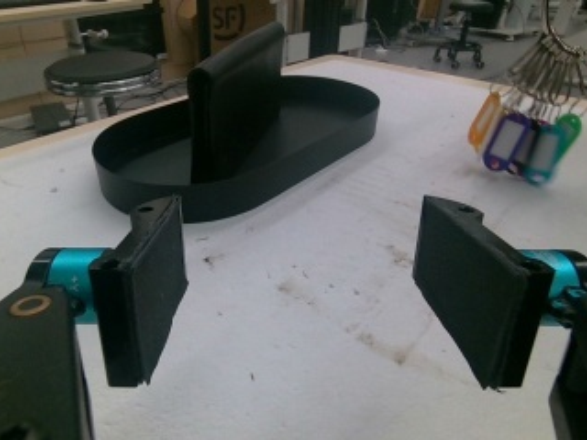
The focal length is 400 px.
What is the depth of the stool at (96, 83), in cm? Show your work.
Actual span ≈ 29.0 cm
Endpoints: (47, 89), (159, 77)
Span in pixels = √((159 − 47)² + (89 − 77)²) = 113 px
Distance from the camera = focal length × actual span ÷ span in pixels = 400 × 29.0 ÷ 113 = 102.7 cm
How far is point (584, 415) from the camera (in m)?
0.065
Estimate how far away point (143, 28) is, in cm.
270.8
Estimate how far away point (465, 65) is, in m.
3.199
